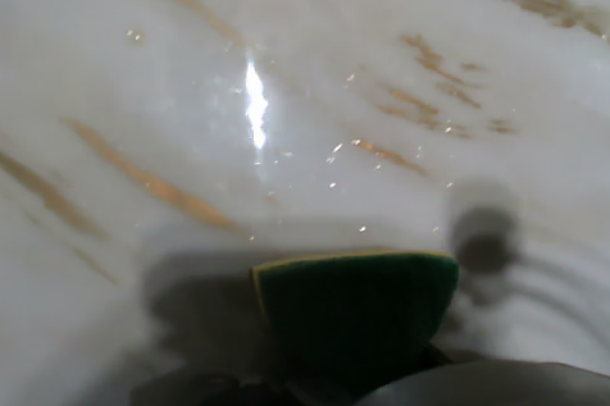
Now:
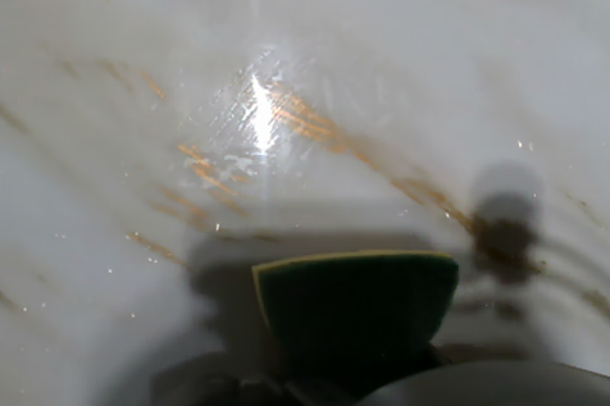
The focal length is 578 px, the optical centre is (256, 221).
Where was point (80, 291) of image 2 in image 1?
[310, 210]
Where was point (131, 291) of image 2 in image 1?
[363, 204]
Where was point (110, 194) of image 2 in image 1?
[333, 102]
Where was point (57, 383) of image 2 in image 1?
hidden
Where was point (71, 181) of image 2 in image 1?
[290, 93]
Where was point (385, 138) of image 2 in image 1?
out of view
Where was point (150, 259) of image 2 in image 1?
[380, 168]
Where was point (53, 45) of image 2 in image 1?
out of view
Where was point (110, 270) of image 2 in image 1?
[340, 185]
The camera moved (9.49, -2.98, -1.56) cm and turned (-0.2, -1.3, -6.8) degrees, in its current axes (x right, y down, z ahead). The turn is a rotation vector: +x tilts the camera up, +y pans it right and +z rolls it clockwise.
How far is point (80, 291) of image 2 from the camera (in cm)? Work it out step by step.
Same point in image 1: (310, 210)
Lens distortion: small
Corrected for the turn = (310, 210) rotated by (0.2, 1.3, 6.8) degrees = (324, 215)
Disparity in x = 324 − 80 = 244 px
Pixels from centre = 324 − 256 = 68 px
Depth = (focal length × move right − pixels from centre × move ahead) ÷ disparity = (578 × 9.49 − 68 × (-1.56)) ÷ 244 = (5485.22 − (-106.08)) ÷ 244 = 5591.3 ÷ 244 = 22.9 cm
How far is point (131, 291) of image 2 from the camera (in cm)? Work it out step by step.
Same point in image 1: (363, 204)
Lens distortion: small
Corrected for the turn = (363, 204) rotated by (0.2, 1.3, 6.8) degrees = (378, 216)
Disparity in x = 378 − 131 = 247 px
Pixels from centre = 378 − 256 = 122 px
Depth = (focal length × move right − pixels from centre × move ahead) ÷ disparity = (578 × 9.49 − 122 × (-1.56)) ÷ 247 = (5485.22 − (-190.32)) ÷ 247 = 5675.54 ÷ 247 = 23.0 cm
